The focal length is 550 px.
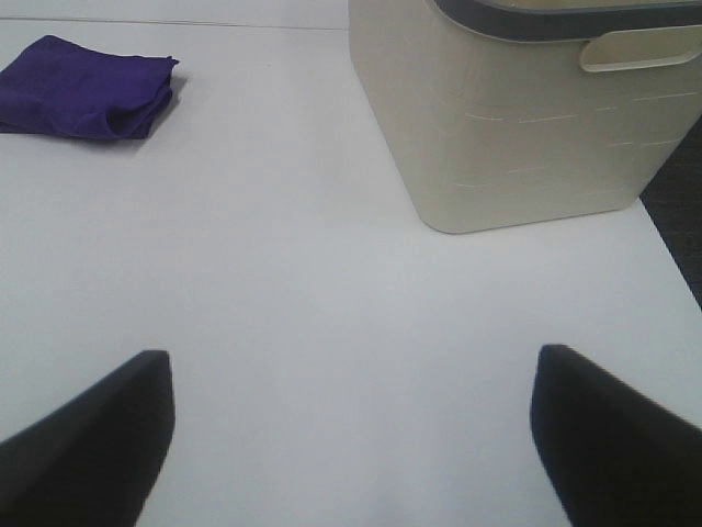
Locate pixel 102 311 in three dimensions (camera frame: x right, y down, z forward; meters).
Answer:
(-0.186, 0.050, 0.413)

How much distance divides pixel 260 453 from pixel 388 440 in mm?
85

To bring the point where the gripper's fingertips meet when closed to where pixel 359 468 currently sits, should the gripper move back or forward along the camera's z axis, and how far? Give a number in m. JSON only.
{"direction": "forward", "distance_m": 0.235}

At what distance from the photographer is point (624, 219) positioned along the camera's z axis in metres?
0.532

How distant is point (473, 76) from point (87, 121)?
361 mm

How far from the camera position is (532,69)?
34.7 centimetres

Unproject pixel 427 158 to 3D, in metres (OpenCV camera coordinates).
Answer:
(0.061, -0.069, 0.443)

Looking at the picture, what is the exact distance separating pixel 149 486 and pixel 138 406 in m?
0.019

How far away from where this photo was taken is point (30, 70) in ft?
1.863

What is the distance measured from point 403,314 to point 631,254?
22.8cm

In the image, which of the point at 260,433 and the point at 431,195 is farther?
the point at 431,195

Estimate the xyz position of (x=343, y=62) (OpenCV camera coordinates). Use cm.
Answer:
(-0.9, -22.1, 66.8)

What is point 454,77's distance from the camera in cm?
36.4

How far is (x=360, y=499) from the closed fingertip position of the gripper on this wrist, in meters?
0.256

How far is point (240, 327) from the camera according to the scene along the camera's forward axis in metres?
0.415

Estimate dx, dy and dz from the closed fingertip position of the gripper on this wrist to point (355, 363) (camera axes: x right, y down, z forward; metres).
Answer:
(0.003, 0.056, 0.283)

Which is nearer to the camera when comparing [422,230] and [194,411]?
[194,411]

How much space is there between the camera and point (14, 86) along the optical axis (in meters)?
0.543

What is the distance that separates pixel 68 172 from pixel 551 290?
0.440 meters

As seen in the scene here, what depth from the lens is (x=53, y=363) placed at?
1.256 ft

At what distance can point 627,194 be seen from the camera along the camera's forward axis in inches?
20.20

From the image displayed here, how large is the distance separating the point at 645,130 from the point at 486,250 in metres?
0.155

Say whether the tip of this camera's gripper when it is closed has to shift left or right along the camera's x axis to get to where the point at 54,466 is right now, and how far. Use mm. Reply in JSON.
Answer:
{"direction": "left", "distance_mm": 41}

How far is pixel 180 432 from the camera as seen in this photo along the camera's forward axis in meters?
0.361

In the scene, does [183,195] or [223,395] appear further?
[183,195]
